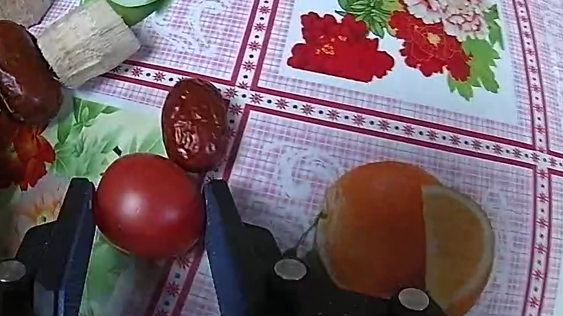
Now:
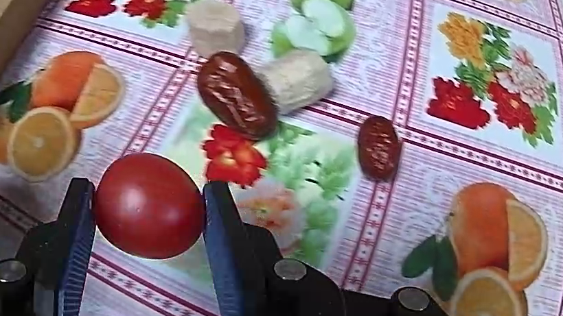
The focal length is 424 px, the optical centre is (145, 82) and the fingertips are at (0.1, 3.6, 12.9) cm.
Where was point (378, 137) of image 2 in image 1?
[184, 111]
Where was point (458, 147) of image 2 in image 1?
[338, 111]
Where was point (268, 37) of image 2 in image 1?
out of view
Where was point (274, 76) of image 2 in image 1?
[46, 42]
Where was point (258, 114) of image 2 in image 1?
[27, 94]
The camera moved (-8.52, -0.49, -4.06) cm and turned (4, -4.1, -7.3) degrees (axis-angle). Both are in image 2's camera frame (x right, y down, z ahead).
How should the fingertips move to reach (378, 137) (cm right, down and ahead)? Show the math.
Match in image 1: (184, 111)
Lens distortion: too large to triangulate
Estimated depth ≈ 17.0 cm
Right of the camera ≈ 10.5 cm
Down from the camera ≈ 2.5 cm
From the fingertips = (right, down, depth) − fingertips = (10.5, 2.5, 17.0) − (0.1, 3.6, 12.9) = (10.4, -1.1, 4.1) cm
Would the fingertips close on that exact spot? no
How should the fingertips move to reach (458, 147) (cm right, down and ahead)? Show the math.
Match in image 1: (338, 111)
Lens distortion: too large to triangulate
Estimated depth ≈ 17.1 cm
Right of the camera ≈ 16.0 cm
Down from the camera ≈ 3.3 cm
From the fingertips = (right, down, depth) − fingertips = (16.0, 3.3, 17.1) − (0.1, 3.6, 12.9) = (15.9, -0.3, 4.2) cm
Would the fingertips close on that exact spot? no
